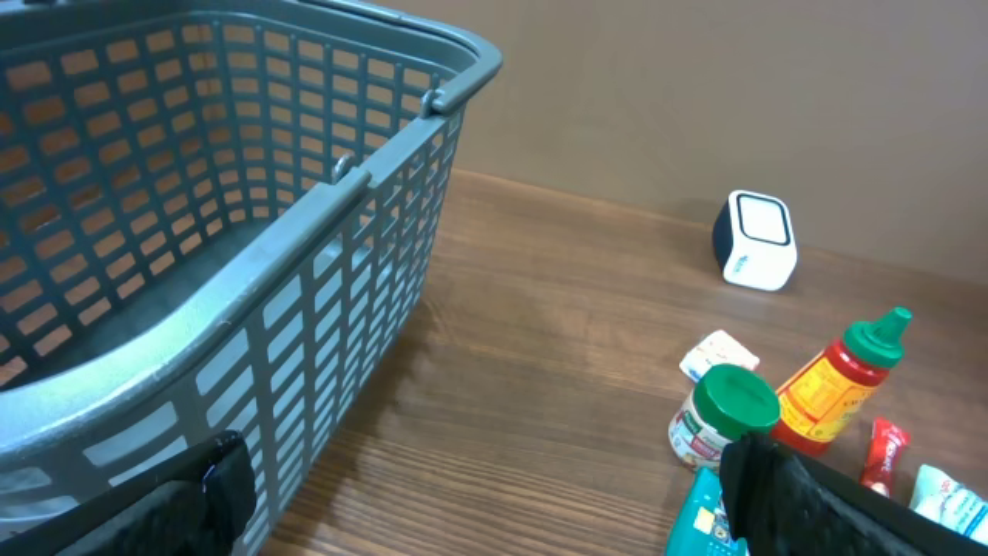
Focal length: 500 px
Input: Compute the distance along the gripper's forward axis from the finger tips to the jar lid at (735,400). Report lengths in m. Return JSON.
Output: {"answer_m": 0.260}
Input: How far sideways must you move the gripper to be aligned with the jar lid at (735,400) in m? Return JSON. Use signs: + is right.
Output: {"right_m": 0.201}
